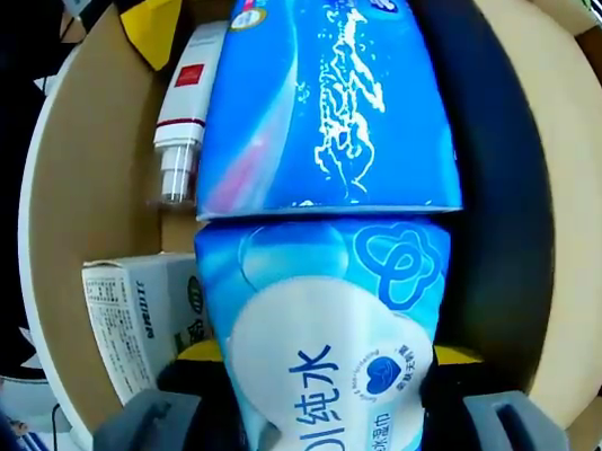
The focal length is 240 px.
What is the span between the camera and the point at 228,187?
0.231 ft

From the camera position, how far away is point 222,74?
0.240 ft

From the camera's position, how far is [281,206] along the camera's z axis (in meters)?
0.07

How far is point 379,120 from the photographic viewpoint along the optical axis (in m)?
0.07

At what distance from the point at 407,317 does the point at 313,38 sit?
0.358 ft

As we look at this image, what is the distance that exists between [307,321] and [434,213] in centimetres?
6.1

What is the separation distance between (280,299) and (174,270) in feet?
0.17

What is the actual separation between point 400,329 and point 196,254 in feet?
0.24

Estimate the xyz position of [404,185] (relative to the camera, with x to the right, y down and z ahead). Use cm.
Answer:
(3.3, -1.3, 7.2)

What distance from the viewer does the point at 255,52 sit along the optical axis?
7.2cm

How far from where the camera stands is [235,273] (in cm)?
7.3

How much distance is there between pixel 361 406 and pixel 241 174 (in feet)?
0.28

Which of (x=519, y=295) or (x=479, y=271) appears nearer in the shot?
(x=519, y=295)

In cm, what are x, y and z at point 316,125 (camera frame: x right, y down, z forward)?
(0.4, -3.1, 7.0)

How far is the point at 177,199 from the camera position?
0.338ft

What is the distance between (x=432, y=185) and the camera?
73mm

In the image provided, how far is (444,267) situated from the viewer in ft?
0.25

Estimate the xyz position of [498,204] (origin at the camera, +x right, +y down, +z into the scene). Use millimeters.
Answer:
(66, -8, 60)

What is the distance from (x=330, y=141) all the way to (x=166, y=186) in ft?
0.27
